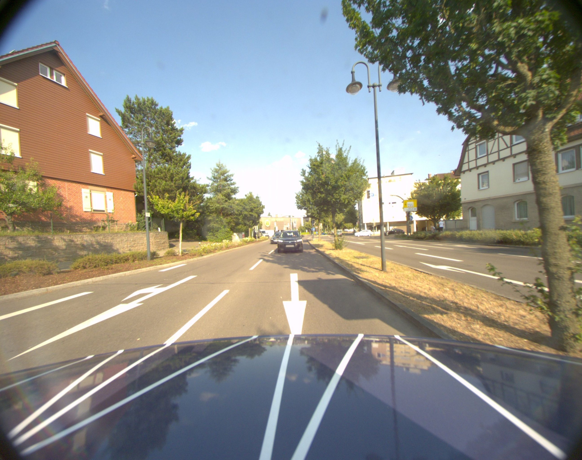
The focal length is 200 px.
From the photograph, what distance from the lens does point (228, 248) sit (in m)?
18.5

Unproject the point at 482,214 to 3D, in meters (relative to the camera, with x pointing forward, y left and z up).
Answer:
(19.28, -17.95, 1.71)

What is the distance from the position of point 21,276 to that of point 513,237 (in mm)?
24784

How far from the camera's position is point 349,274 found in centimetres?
714

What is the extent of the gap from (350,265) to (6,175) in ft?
54.0

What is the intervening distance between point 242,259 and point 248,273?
4.63 metres

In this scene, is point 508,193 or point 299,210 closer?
point 508,193

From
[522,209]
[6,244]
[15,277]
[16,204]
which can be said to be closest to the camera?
[15,277]

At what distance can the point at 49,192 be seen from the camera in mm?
11305

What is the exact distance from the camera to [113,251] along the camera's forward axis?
14.3m

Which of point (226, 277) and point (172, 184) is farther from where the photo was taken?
point (172, 184)

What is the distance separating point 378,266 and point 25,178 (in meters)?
19.2

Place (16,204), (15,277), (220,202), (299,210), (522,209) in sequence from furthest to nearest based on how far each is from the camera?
(220,202), (299,210), (522,209), (16,204), (15,277)

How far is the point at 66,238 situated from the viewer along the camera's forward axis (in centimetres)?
1201

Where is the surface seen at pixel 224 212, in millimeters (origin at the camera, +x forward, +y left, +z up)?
(26982, 8984, 2621)

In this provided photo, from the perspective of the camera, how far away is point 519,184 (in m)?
16.0

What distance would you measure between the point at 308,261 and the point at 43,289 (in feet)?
31.8

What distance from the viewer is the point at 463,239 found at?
1726 centimetres

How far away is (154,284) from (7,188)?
11883 millimetres

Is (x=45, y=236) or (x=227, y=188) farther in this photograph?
(x=227, y=188)

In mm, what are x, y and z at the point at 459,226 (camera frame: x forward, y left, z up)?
(23977, -19623, 675)

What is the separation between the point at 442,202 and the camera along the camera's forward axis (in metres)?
27.5

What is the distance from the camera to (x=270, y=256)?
13.6 metres
